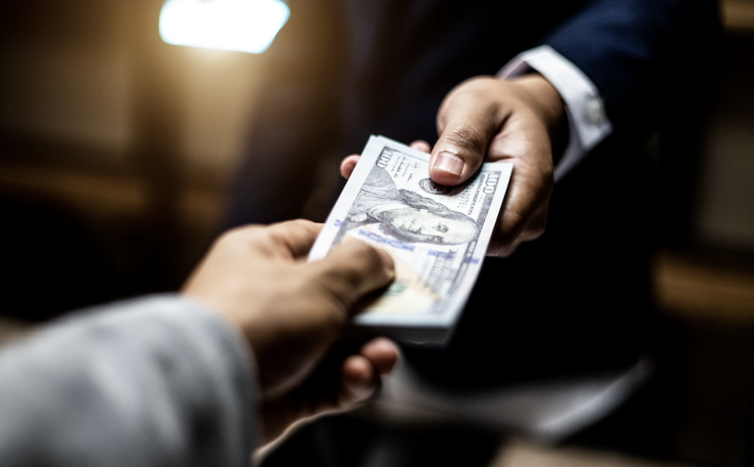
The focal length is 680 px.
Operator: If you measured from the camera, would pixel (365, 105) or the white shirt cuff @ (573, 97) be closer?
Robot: the white shirt cuff @ (573, 97)
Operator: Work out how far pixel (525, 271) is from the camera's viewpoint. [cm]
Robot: 41.3 cm
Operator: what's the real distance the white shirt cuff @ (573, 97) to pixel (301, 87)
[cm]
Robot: 17.9 cm
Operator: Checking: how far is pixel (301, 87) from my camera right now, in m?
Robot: 0.443 m
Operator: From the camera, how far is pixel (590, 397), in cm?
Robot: 44.5 cm
